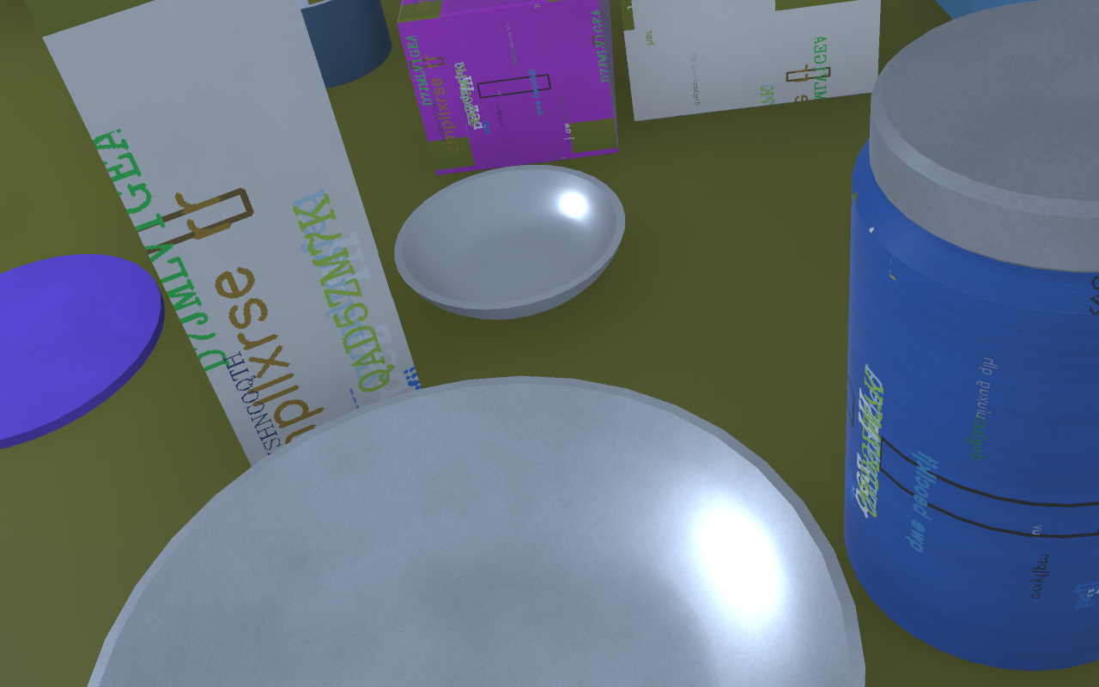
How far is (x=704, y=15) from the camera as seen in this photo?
44.6 centimetres

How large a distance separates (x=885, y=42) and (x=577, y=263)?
186 millimetres

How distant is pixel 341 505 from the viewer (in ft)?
1.069

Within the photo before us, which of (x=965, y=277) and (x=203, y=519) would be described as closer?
(x=965, y=277)

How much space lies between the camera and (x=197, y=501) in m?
0.359

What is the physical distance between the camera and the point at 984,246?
0.661ft

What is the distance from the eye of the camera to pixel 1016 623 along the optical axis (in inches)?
10.21

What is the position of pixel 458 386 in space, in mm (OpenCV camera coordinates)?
(-26, 12, 332)

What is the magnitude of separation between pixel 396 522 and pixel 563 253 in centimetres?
13.0

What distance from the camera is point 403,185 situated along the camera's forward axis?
471 millimetres

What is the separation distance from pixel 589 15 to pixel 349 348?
16.1cm

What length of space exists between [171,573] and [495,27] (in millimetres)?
229

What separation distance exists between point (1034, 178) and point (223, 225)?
0.199 meters

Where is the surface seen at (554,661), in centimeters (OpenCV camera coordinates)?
(0.1, 8.0, 29.4)

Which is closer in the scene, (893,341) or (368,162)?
(893,341)

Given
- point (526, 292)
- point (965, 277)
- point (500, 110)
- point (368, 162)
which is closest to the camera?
point (965, 277)

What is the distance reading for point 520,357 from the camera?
0.385m

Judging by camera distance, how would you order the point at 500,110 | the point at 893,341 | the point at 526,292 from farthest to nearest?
the point at 500,110
the point at 526,292
the point at 893,341

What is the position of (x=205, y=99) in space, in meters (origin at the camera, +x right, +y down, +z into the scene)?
(-0.083, -0.059, 0.284)

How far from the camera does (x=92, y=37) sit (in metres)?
0.265

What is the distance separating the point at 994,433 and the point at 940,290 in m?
0.033

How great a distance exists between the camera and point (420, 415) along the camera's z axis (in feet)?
1.089
